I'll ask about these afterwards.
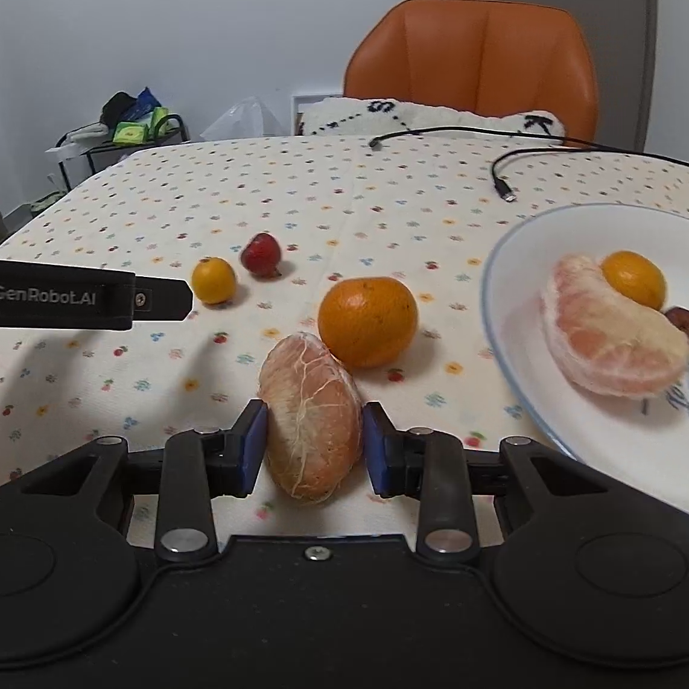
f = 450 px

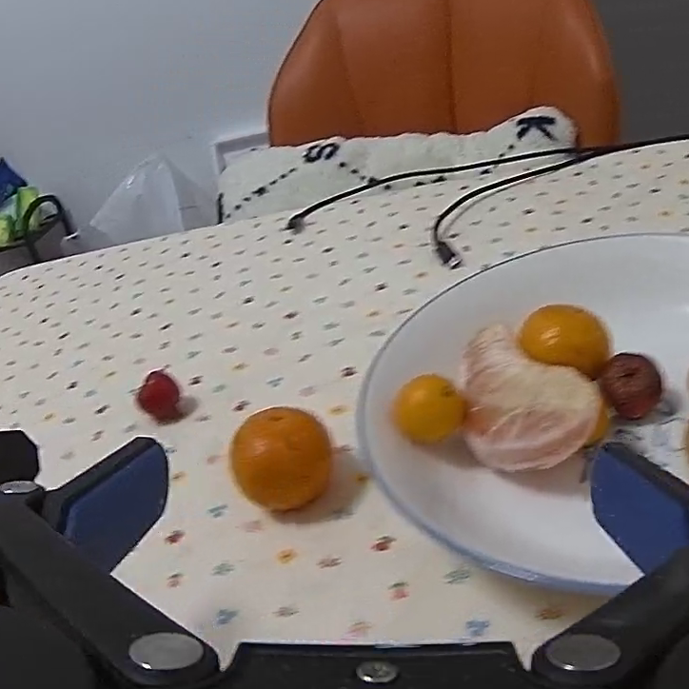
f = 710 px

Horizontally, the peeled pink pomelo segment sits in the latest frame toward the right.
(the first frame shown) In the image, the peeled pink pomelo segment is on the right.
